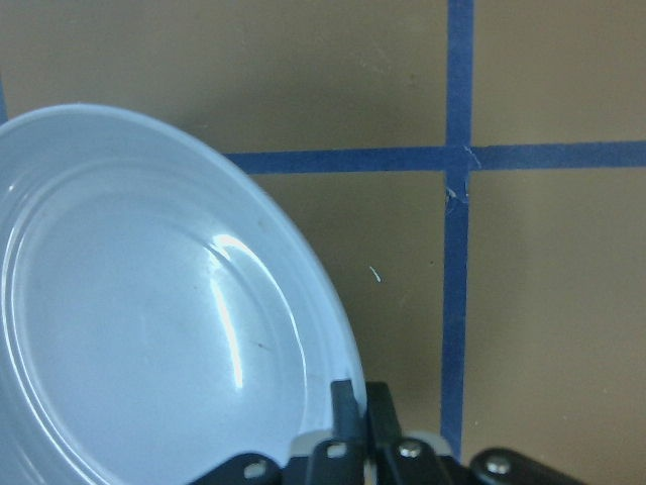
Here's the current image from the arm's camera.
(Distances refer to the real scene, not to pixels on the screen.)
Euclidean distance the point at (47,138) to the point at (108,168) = 2.5 centimeters
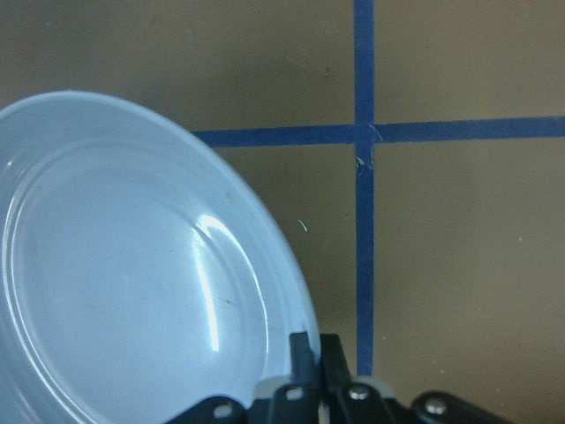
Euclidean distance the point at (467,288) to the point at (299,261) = 9.5 centimeters
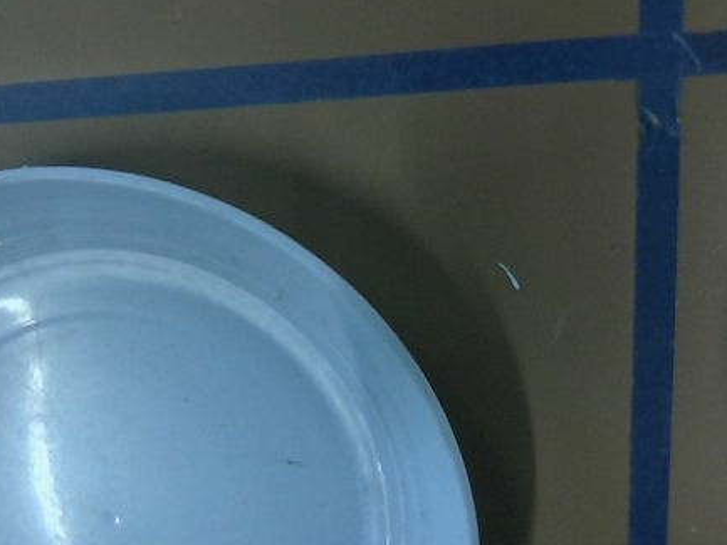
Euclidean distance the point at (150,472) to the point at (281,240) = 8.1 centimeters
